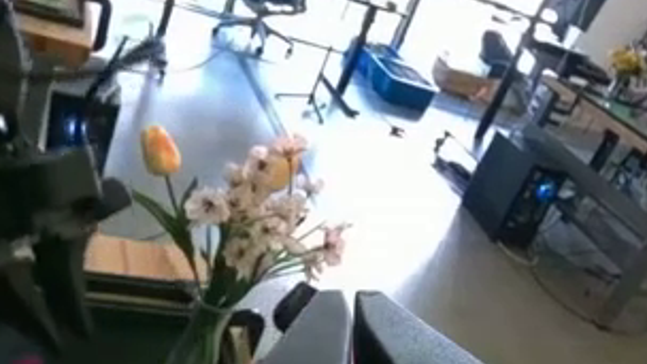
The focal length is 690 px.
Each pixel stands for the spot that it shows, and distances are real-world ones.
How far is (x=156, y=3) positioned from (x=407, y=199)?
2.309 metres

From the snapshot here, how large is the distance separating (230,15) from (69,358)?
189.29 inches

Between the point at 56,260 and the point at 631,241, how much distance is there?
3.554 metres

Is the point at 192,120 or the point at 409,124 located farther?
the point at 409,124

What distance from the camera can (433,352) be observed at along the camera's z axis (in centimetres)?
8.2

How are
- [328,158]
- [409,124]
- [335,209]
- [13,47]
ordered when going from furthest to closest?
[409,124] → [328,158] → [335,209] → [13,47]

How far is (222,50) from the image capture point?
507.8 centimetres

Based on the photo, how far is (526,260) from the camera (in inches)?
148.86

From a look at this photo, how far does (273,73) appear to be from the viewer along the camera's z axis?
5115mm

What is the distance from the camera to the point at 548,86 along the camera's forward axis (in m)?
4.085

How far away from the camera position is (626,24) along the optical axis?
4.756 meters

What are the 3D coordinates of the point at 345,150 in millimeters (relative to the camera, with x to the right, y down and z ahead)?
(134, -195, 4320)

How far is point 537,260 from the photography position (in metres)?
3.779

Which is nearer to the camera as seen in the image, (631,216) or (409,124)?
(631,216)

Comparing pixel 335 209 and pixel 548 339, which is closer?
pixel 548 339

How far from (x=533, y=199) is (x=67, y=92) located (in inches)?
98.61

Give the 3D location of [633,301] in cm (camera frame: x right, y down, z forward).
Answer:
(165.8, 64.1, 374.5)

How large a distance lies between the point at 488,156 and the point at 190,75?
1.929 metres

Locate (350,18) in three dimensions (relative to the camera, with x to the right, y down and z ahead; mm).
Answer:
(199, -1253, 5384)

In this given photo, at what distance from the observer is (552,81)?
4.021 metres

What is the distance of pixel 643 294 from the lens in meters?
3.574

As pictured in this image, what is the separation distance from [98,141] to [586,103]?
8.373ft

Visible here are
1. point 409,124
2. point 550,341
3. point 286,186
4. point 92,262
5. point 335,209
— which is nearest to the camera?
point 286,186
